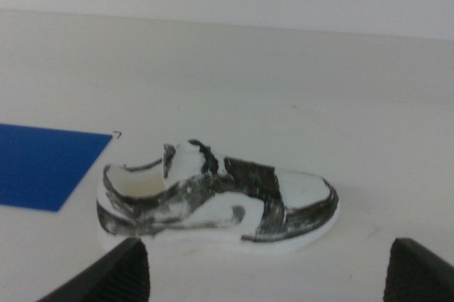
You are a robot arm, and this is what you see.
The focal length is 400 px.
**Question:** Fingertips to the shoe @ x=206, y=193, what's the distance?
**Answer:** Close to 15.4 cm.

